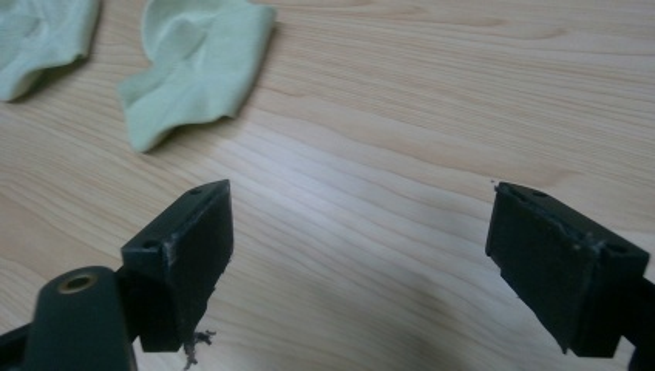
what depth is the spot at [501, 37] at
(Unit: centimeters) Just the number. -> 19.5
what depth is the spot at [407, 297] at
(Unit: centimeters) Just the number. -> 12.7
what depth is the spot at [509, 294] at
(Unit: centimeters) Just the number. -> 12.3
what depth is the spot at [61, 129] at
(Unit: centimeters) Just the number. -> 20.1
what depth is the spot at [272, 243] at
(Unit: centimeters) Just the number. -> 14.5
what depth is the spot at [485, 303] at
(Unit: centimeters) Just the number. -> 12.2
